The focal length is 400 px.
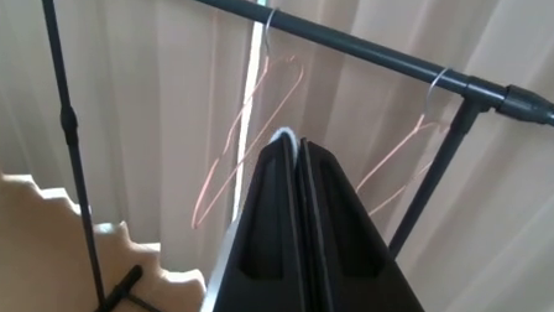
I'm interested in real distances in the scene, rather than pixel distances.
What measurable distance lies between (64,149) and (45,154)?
0.585 ft

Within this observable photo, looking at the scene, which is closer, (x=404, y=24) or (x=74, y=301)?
(x=404, y=24)

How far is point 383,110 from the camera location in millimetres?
836

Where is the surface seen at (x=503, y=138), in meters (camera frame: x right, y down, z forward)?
(0.425, -0.033, 0.766)

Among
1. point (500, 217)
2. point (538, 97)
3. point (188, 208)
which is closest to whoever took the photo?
point (538, 97)

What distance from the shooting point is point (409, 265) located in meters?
1.082

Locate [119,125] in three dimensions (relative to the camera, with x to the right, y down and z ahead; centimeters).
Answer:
(-47.2, -9.0, 119.8)

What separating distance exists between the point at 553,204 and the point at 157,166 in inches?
40.64

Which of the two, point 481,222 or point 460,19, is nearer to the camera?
point 460,19

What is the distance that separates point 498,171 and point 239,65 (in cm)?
57.8

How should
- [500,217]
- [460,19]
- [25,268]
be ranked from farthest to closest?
[25,268] → [500,217] → [460,19]

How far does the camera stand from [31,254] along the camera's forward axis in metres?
1.515

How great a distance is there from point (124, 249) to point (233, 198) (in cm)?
70.3

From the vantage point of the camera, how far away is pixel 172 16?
88.7 cm

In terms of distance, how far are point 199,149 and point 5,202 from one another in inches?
44.07

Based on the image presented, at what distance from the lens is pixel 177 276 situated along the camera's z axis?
1541 mm

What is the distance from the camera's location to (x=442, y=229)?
3.161 feet

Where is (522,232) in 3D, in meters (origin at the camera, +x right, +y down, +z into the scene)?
(0.498, 0.155, 0.822)

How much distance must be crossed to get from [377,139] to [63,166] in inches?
49.62

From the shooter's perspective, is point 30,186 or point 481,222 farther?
point 30,186

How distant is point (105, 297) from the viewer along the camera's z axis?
55.68 inches

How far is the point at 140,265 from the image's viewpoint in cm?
155.0

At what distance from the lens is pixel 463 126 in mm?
481
